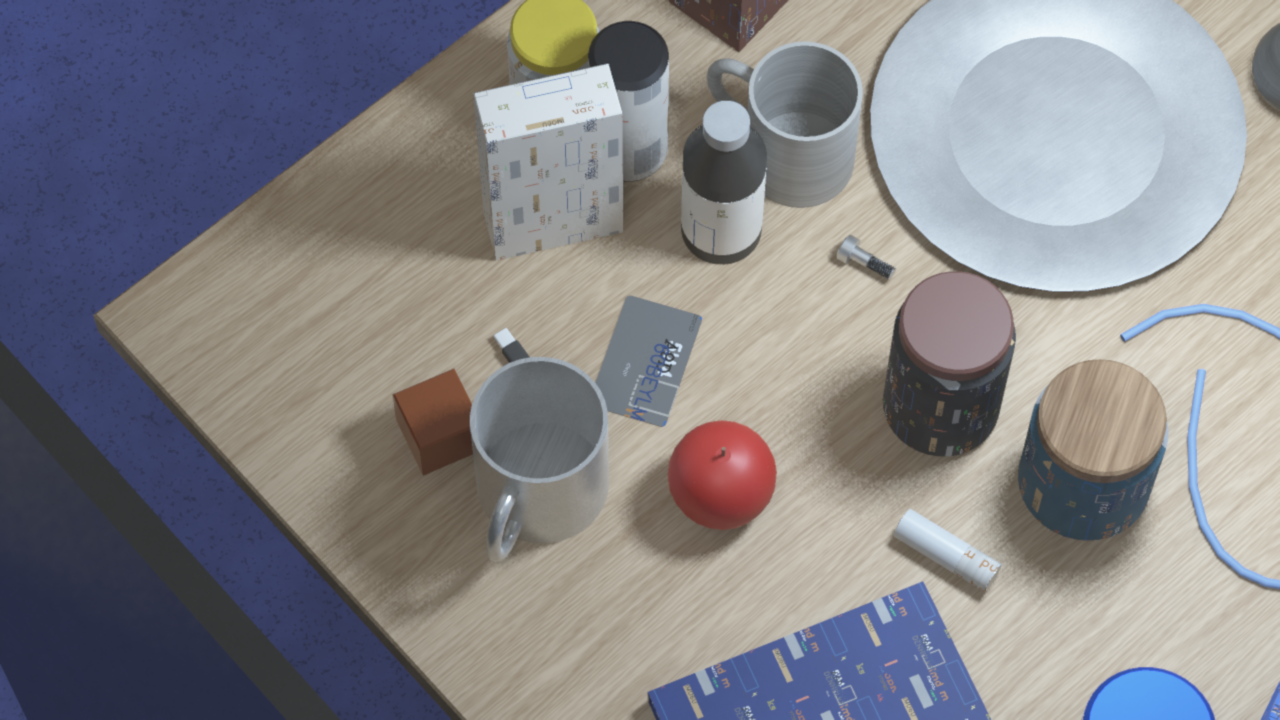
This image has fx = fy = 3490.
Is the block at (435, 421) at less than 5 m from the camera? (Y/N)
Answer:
Y
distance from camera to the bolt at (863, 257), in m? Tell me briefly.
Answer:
Estimated at 2.35 m.
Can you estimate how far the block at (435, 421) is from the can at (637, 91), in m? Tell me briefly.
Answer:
About 0.25 m apart.
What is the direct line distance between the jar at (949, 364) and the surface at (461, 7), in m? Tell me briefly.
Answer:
They're about 1.13 m apart.
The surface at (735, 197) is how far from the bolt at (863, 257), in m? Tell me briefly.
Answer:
I get 0.12 m.
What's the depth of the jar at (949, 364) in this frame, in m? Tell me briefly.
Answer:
It's 2.19 m away.
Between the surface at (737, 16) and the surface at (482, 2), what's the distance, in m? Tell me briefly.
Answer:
They're about 0.86 m apart.
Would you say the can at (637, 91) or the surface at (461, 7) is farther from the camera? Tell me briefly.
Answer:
The surface at (461, 7) is the farther one.
